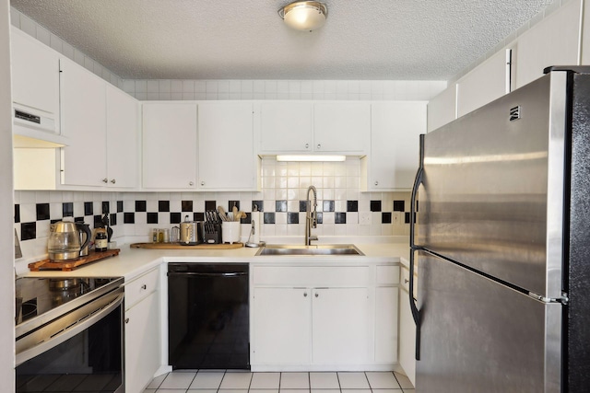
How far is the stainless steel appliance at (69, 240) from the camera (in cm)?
209.2
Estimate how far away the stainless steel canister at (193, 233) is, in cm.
287.1
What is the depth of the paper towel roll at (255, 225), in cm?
300.2
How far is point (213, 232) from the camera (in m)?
2.900
